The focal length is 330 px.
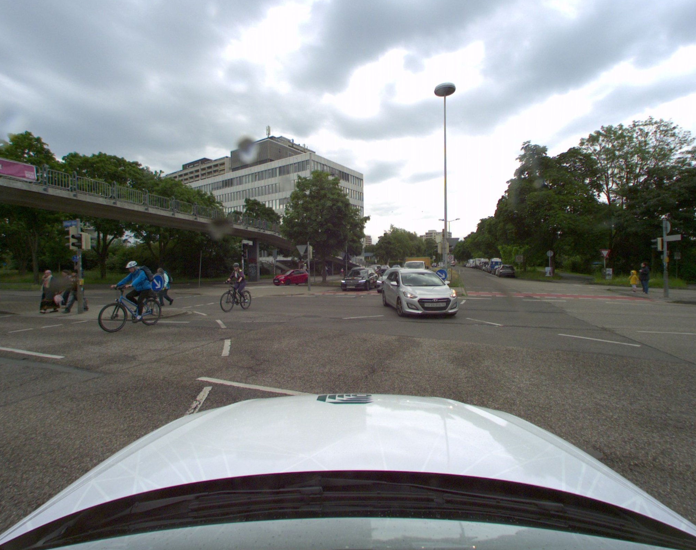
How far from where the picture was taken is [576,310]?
1163 centimetres

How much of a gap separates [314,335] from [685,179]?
35.3 metres

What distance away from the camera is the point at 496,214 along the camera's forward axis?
39647mm

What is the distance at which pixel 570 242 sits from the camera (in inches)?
1275

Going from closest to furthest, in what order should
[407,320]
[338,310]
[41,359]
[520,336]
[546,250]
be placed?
[41,359] → [520,336] → [407,320] → [338,310] → [546,250]

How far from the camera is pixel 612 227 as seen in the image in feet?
104

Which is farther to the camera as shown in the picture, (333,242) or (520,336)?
(333,242)

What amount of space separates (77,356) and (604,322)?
12045mm

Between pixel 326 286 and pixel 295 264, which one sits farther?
pixel 295 264

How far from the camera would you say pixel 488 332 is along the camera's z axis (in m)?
7.81

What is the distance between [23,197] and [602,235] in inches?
1675

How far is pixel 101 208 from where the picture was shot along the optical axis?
765 inches

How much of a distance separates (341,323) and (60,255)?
172 ft

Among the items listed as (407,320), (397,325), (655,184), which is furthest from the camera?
(655,184)

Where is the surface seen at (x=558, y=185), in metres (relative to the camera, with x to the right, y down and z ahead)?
(24.35, -10.30, 39.33)

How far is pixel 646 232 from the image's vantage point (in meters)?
27.3

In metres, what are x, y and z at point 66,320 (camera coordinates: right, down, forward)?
(-8.77, 1.39, 10.17)

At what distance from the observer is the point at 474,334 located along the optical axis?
7.61m

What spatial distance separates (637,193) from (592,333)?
30.1 metres

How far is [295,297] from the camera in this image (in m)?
17.8

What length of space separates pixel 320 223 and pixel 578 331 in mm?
19008

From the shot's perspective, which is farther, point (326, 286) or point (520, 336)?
point (326, 286)

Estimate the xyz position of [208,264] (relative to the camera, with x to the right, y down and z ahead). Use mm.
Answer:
(-17357, -1266, 40898)
